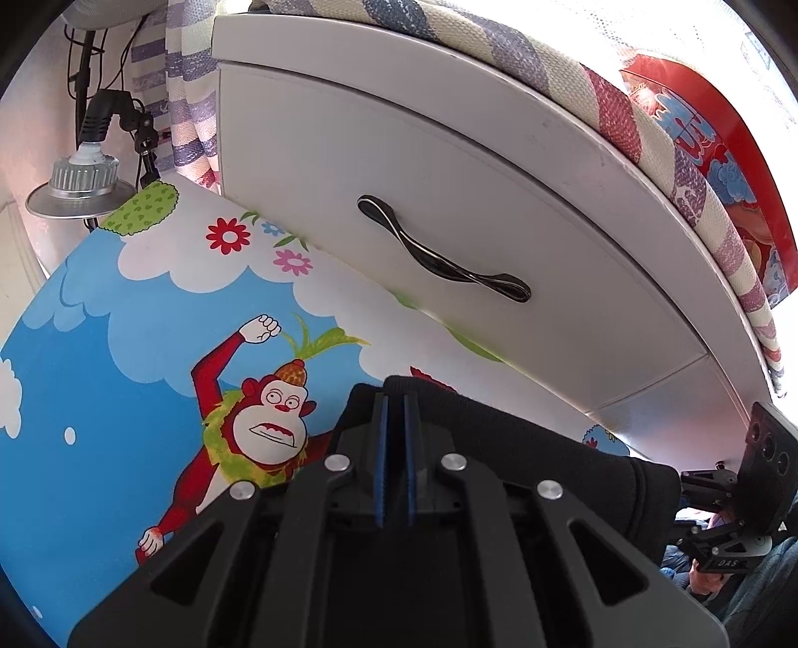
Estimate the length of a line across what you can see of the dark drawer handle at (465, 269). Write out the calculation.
True span: about 12.2 cm
Edges: (359, 209), (523, 303)
Span in pixels = sqrt((523 - 359)^2 + (303 - 209)^2) = 189 px
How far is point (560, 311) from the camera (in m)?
0.20
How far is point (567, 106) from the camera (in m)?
0.12
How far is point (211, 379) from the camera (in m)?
0.16
